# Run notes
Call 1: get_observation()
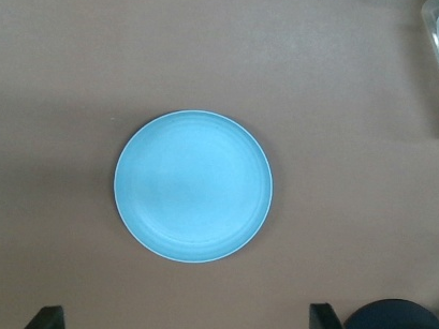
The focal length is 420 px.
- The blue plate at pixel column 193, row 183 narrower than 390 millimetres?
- Yes
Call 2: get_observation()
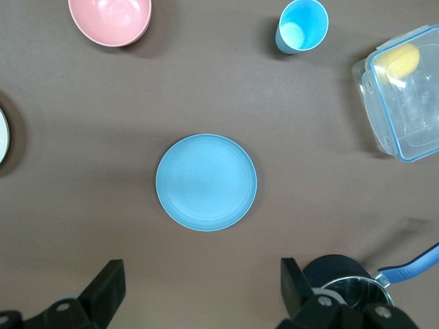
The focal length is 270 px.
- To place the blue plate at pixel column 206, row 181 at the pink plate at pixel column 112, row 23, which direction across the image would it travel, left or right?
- Left
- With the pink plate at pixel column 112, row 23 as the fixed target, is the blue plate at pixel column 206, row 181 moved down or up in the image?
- Up
